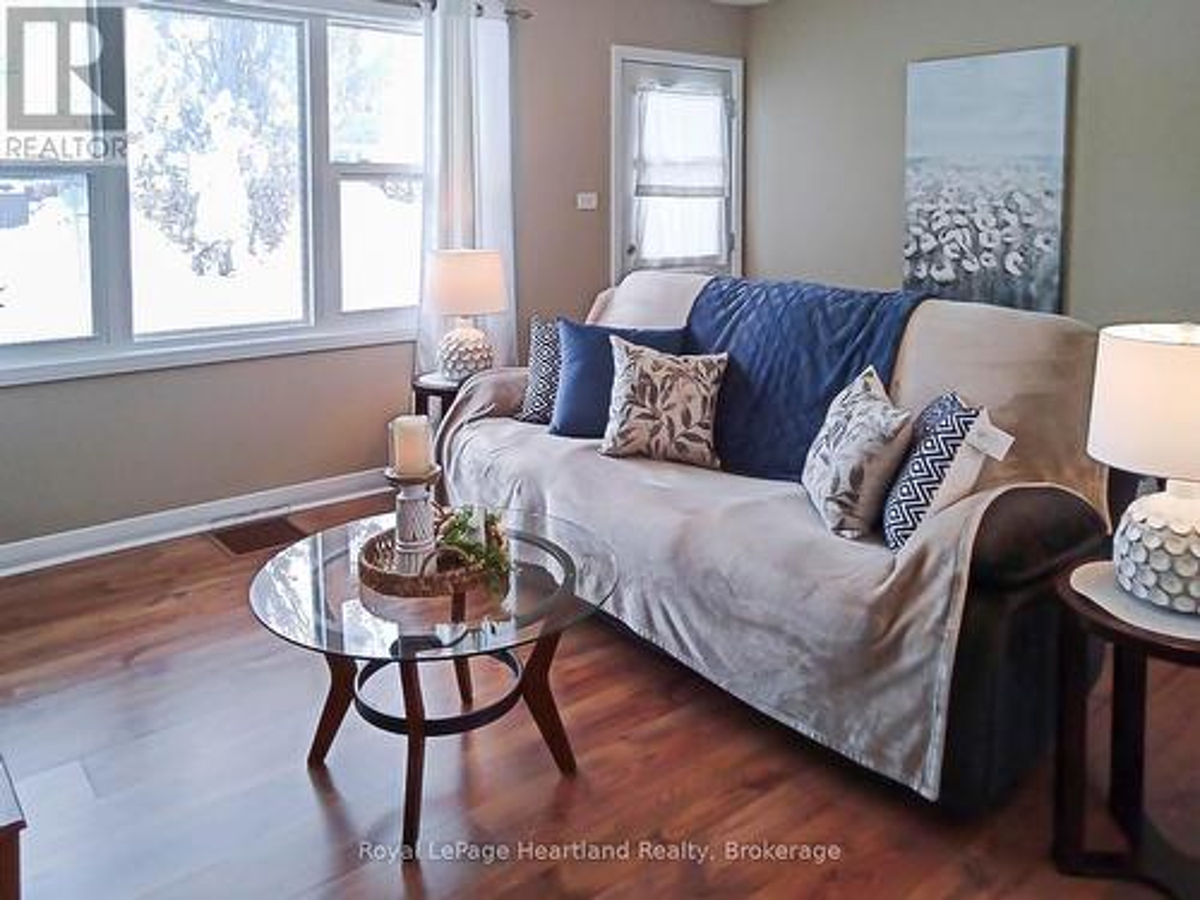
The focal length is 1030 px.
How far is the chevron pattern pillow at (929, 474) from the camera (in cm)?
236.5
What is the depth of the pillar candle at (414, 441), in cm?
214.6
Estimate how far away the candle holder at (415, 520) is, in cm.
222.1
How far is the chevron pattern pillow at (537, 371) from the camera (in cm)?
364.8
